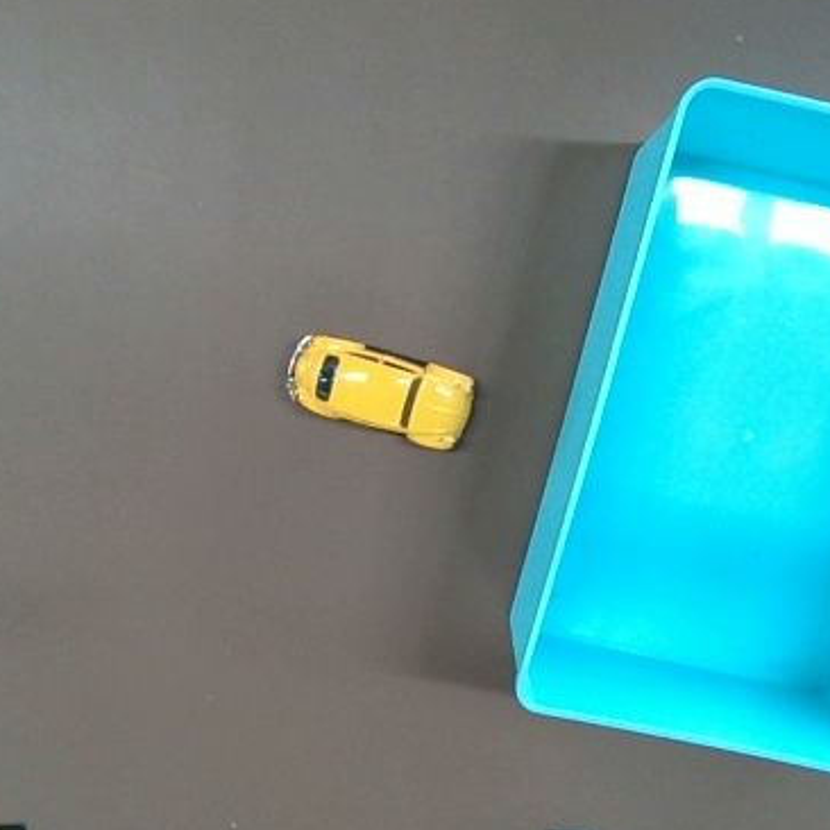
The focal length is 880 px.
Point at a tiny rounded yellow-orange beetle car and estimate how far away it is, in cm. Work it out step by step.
Pixel: (379, 391)
Edge pixels: (289, 363), (469, 417)
Size in pixels = sqrt((469 - 289)**2 + (417 - 363)**2) = 188 px
Actual size ~ 11.1 cm
Distance from the camera = focal length * actual size / size in pixels = 880 * 11.1 / 188 = 52.0 cm
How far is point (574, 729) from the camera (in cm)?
58.3
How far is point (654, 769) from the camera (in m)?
0.589
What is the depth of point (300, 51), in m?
0.486
